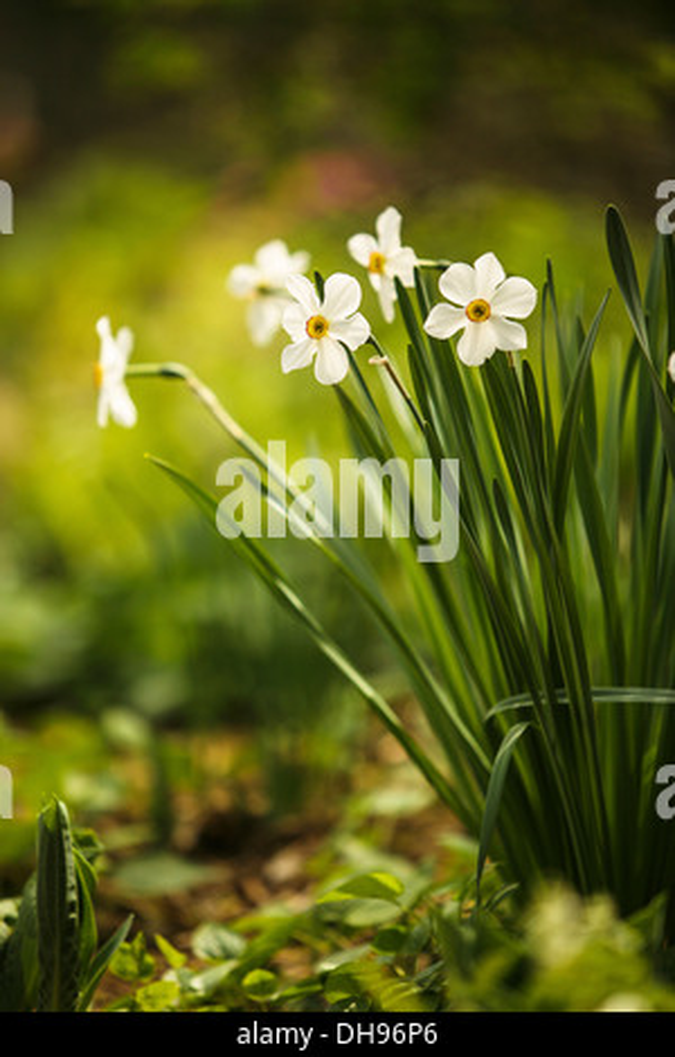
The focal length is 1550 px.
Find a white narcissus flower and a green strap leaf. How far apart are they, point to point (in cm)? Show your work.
White narcissus flower: at (385, 259), depth ≈ 85.8 cm
Green strap leaf: at (57, 911), depth ≈ 80.3 cm
Difference in the image plane ≈ 38.8 cm
Depth difference = 85.8 − 80.3 = 5.5 cm
Straight-line distance = √(difference in the image plane² + depth difference²) = √(38.8² + 5.5²) = 39.2 cm
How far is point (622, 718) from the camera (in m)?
0.848
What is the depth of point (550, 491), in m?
0.802
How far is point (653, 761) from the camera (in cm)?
85.6
